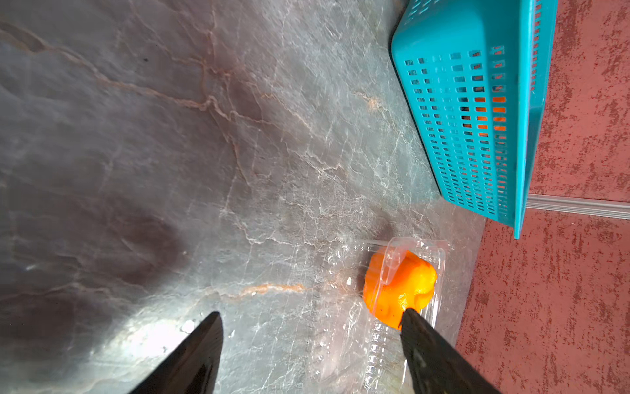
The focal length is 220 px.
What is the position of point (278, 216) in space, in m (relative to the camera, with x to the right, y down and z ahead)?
(-0.023, 0.013, 0.149)

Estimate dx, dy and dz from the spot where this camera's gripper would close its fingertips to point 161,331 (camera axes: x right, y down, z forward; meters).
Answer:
(-0.074, 0.012, 0.013)

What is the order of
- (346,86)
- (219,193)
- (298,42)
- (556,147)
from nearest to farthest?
1. (219,193)
2. (298,42)
3. (346,86)
4. (556,147)

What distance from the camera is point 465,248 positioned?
0.57m

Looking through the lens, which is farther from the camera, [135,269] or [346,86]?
[346,86]

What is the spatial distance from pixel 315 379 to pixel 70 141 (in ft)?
0.74

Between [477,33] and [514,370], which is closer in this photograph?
[477,33]

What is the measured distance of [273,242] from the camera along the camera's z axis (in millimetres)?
149

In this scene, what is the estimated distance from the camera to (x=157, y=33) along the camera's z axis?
0.307 ft

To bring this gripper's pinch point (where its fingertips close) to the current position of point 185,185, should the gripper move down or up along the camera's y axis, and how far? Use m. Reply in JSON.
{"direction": "up", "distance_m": 0.055}

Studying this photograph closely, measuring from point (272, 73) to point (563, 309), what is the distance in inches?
35.55

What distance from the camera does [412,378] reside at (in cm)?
8.6

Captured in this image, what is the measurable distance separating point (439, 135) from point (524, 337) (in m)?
0.70

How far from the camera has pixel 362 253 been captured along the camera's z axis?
22.9 cm

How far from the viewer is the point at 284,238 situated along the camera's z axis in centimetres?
15.5

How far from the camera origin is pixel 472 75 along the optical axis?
17.9cm

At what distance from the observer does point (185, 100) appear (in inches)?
4.09

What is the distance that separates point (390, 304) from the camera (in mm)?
211

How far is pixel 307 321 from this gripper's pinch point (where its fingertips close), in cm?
9.8

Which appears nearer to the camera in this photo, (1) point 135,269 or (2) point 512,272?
(1) point 135,269

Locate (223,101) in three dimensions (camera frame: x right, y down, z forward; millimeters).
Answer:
(-47, -46, 116)

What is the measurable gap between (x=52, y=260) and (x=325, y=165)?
0.485 feet

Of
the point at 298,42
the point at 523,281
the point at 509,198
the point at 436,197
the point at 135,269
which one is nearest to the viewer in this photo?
the point at 135,269

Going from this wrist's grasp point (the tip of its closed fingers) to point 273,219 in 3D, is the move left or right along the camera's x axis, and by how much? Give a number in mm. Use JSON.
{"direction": "left", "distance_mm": 26}

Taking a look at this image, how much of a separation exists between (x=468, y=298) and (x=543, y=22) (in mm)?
705

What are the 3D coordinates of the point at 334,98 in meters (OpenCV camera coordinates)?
(0.017, -0.071, 0.173)

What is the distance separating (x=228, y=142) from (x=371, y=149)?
0.14 meters
